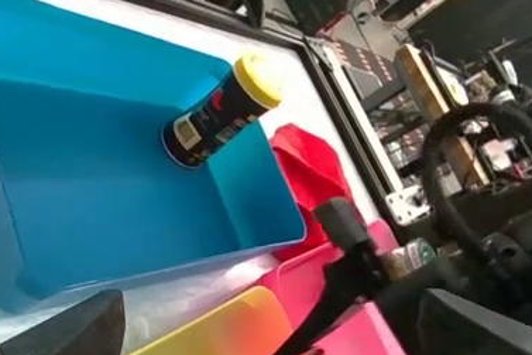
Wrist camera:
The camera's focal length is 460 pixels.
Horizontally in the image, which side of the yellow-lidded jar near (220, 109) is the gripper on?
right

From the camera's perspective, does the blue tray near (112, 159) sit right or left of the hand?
left

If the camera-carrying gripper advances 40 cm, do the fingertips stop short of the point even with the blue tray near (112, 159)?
no

